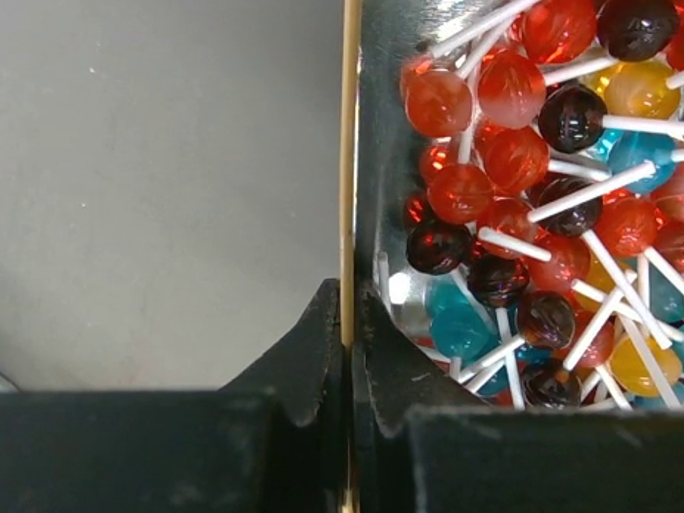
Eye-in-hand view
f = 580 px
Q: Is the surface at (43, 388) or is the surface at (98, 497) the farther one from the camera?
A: Of the surface at (43, 388) and the surface at (98, 497), the one with the larger depth is the surface at (43, 388).
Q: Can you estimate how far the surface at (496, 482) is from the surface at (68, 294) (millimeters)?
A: Straight-line distance, the surface at (68, 294) to the surface at (496, 482): 264 millimetres.
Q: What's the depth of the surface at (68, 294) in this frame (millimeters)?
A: Seen from the camera, the surface at (68, 294) lies at a depth of 260 millimetres.
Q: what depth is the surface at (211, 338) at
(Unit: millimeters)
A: The surface at (211, 338) lies at roughly 241 millimetres from the camera.
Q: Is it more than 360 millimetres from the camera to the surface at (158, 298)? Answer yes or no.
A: No
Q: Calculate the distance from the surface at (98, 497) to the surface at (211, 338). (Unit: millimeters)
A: From the surface at (98, 497) to the surface at (211, 338) it is 214 millimetres.
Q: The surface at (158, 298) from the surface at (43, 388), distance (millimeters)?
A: A string stretched from the surface at (158, 298) to the surface at (43, 388) would measure 120 millimetres.
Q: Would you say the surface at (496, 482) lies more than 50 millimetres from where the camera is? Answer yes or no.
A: No
